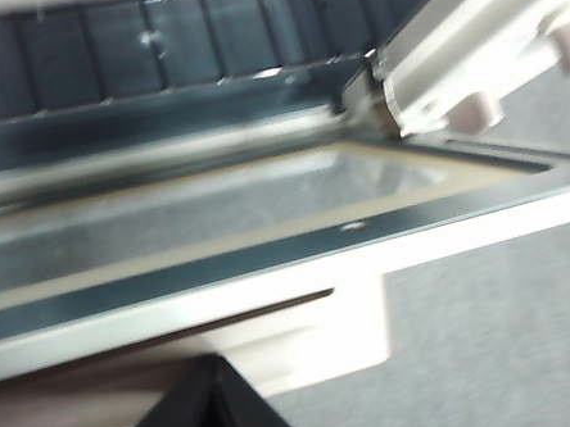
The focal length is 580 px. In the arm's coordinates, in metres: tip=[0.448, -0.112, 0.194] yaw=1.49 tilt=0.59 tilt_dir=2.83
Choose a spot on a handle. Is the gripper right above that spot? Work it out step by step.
Handle: pixel (113, 413)
Going straight down, the gripper lands at: (163, 390)
Error right in the image ≈ -0.022 m
Error up in the image ≈ -0.004 m
Image right, in the arm's axes = (cos(yaw), sin(yaw)) = (cos(1.49), sin(1.49)) = (0.081, 0.997)
Image up, in the arm's axes = (-sin(yaw), cos(yaw)) = (-0.997, 0.081)
Move = error right · image right + error up · image up = -0.022 · (0.081, 0.997) + (-0.004) · (-0.997, 0.081) = (0.002, -0.022) m
New position = tip + move = (0.448, -0.112) + (0.002, -0.022) = (0.450, -0.134) m
Distance to move = √(0.002² + (-0.022)²) = 0.022 m
Lined up (within 0.02 m)? 0.022 ≥ 0.02, so no
